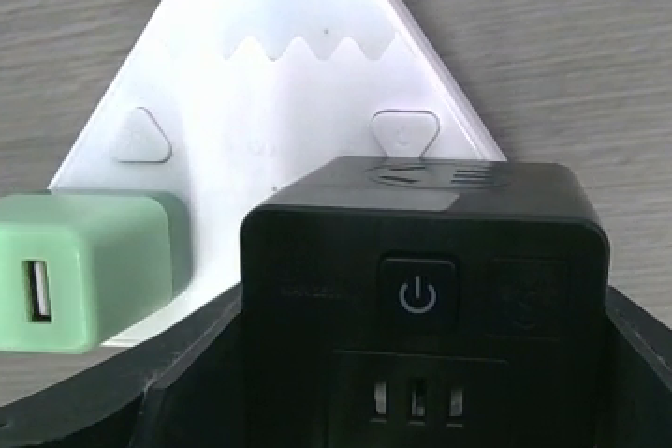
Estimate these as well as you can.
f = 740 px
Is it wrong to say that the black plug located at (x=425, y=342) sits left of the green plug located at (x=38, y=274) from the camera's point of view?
Yes.

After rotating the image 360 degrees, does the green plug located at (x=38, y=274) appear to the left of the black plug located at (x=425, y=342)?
Yes.

